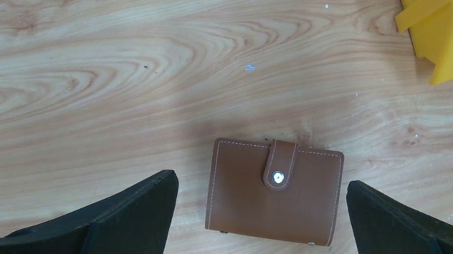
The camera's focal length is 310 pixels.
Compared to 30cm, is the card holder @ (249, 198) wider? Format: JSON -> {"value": false}
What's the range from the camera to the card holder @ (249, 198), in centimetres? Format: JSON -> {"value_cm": 24.5}
